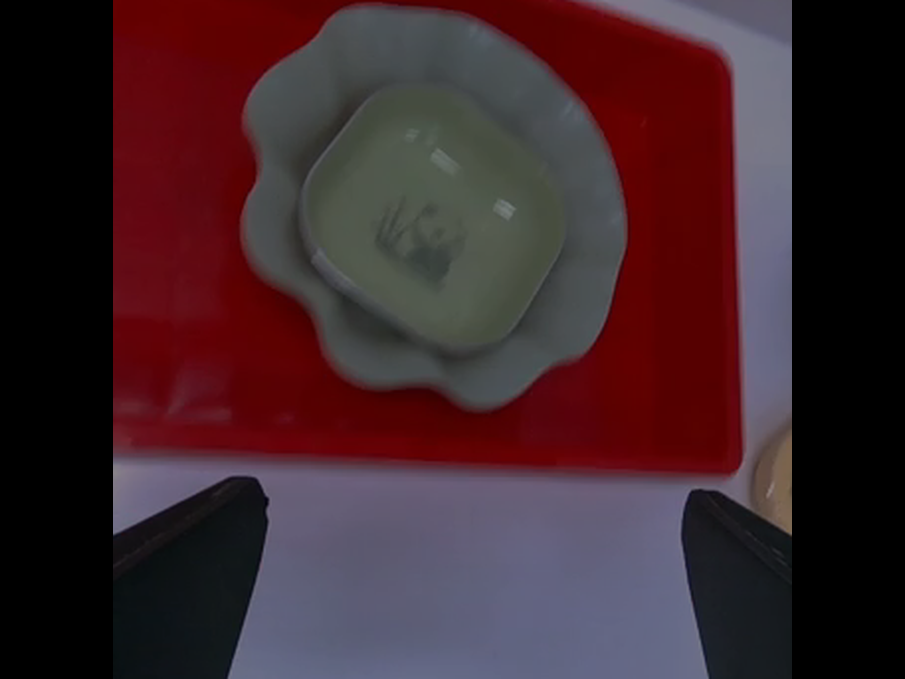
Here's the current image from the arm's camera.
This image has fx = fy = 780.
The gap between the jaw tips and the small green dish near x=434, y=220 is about 34.4 cm.
